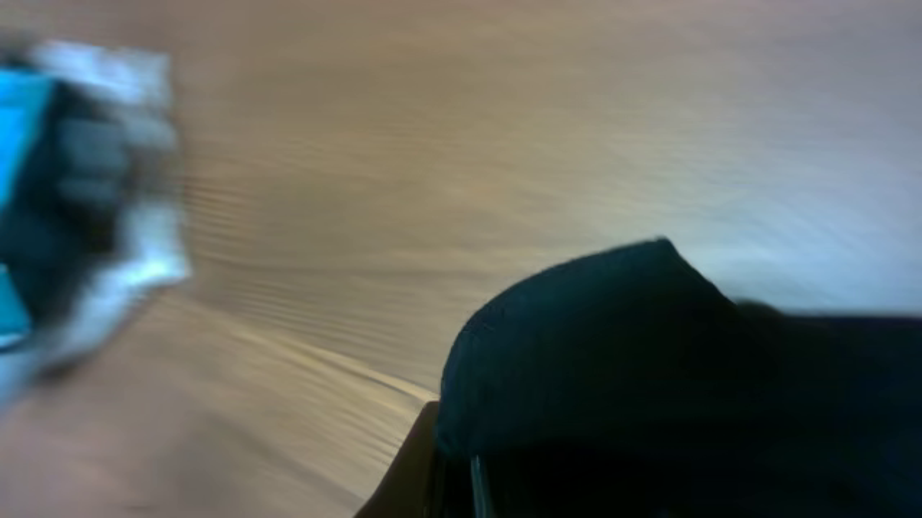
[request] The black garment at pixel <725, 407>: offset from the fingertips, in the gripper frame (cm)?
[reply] The TCP reaches the black garment at pixel <725, 407> after a tool-frame translation of 11.7 centimeters to the right, 7.3 centimeters down and 8.6 centimeters forward.
